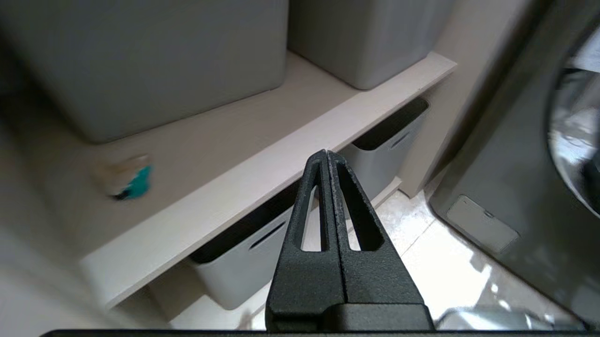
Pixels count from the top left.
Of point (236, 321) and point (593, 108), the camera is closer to point (593, 108).
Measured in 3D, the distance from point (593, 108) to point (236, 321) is 80 cm.
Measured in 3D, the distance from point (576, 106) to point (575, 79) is 5 cm.
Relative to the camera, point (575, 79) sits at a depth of 50 cm.
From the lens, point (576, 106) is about 52 cm away.
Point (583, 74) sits 49 cm from the camera.
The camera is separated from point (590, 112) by 52 cm.
